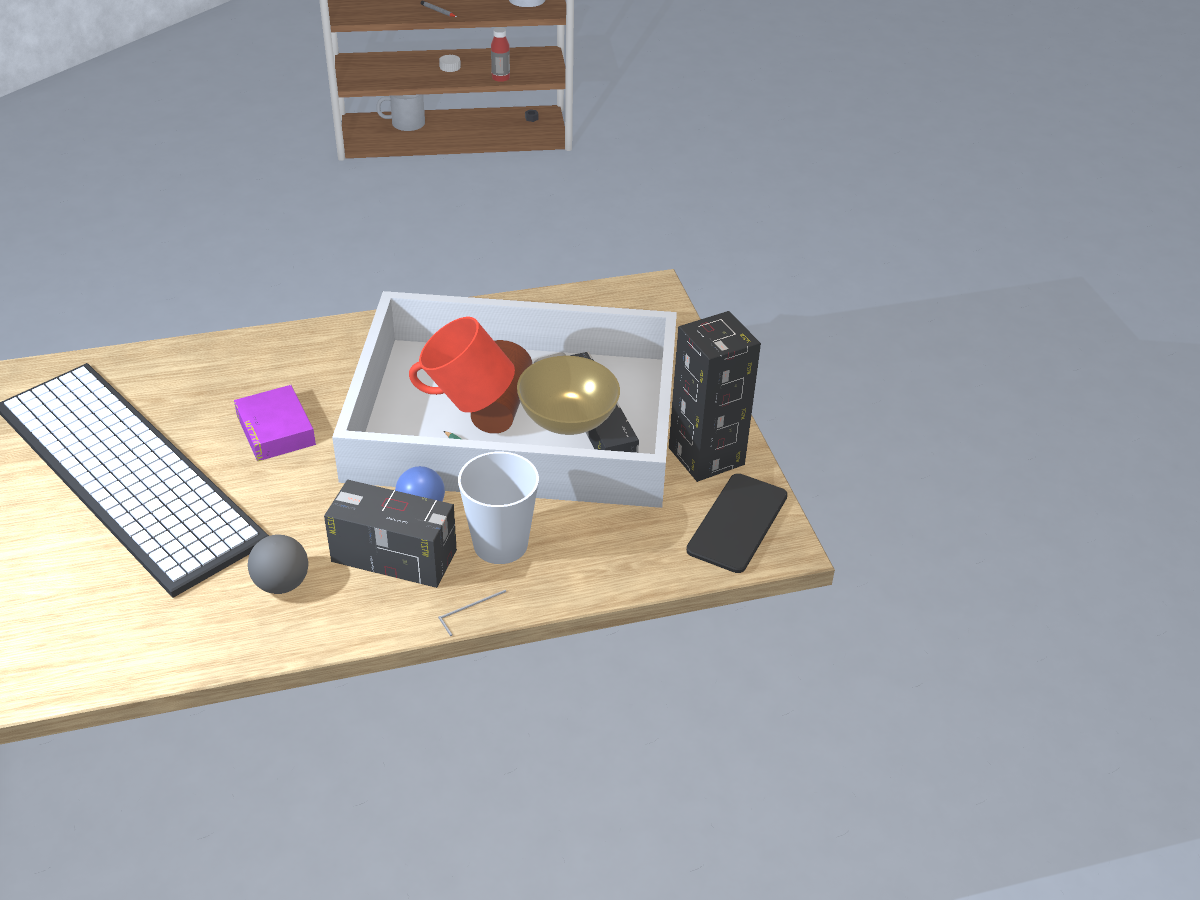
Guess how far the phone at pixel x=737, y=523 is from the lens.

164 cm.

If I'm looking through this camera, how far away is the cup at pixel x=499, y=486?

Approximately 160 cm.

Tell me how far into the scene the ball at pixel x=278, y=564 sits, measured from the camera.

That's 150 cm.

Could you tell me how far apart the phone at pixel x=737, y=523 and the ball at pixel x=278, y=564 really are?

Somewhere around 54 cm.

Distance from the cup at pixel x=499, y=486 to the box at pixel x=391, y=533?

15 cm

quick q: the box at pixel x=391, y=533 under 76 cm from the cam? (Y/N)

N

